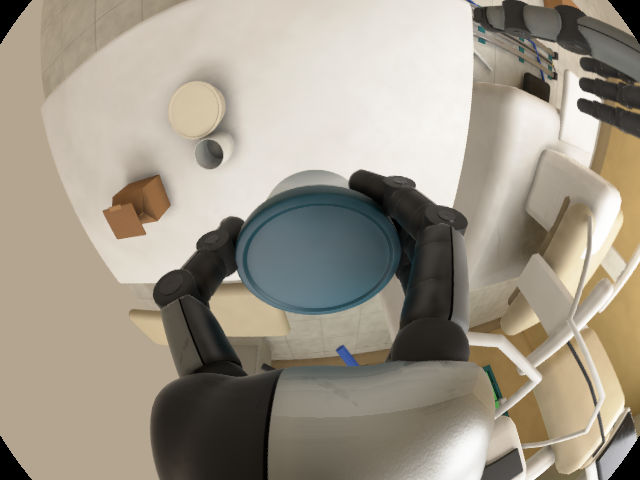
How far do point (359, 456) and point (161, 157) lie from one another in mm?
637

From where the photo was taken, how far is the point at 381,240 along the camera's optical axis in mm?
116

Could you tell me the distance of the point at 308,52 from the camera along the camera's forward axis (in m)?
0.35

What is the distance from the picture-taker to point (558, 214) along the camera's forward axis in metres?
0.68

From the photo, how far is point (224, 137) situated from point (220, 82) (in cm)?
12.9

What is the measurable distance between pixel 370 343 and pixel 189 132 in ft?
10.30

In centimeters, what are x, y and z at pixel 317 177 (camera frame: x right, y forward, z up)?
(-0.1, 12.6, 3.6)

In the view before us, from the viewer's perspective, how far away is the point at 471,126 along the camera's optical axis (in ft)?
3.19

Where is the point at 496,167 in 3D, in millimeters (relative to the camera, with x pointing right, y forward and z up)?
(904, 869, 371)

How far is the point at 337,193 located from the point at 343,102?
0.43 meters

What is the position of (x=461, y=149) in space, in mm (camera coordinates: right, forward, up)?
(379, 489, 242)

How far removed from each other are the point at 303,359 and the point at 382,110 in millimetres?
3333

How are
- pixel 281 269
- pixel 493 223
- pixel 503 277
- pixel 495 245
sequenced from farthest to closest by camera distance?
pixel 503 277
pixel 495 245
pixel 493 223
pixel 281 269

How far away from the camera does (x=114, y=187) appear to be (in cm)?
46.9

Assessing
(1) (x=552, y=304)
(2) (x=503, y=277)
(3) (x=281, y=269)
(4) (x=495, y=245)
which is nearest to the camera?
(3) (x=281, y=269)

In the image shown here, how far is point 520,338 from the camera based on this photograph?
105.73 inches

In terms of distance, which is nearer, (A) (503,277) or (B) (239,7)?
(B) (239,7)

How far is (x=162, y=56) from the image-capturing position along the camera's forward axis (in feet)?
0.97

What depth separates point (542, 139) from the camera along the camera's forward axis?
26.95 inches

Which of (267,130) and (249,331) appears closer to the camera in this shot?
(267,130)

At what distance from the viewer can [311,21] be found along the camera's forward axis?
0.994 ft

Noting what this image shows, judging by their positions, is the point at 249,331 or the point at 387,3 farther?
the point at 249,331

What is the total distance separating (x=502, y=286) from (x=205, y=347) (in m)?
3.58
